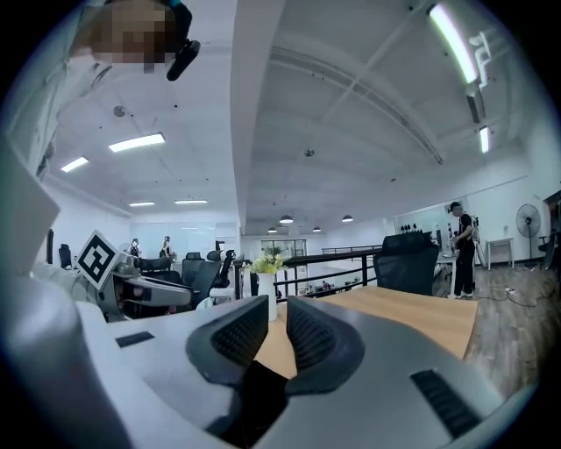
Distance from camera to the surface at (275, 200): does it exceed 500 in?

No

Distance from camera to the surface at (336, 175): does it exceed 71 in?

Yes

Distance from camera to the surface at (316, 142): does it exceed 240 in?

No

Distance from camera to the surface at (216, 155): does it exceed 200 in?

No

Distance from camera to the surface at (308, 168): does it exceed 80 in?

Yes

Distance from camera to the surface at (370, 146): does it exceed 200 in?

No

